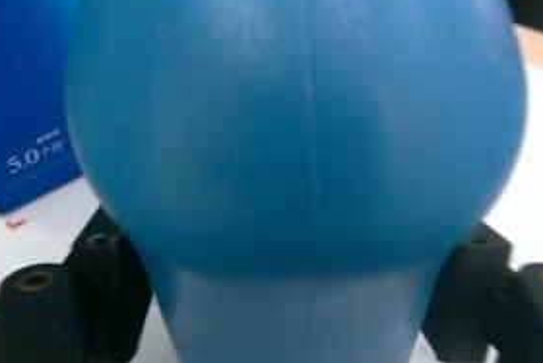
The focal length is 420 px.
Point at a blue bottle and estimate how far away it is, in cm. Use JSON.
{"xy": [295, 82], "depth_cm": 4.6}
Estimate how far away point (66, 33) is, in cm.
21.1
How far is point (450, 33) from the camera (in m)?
0.05
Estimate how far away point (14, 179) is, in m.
0.24
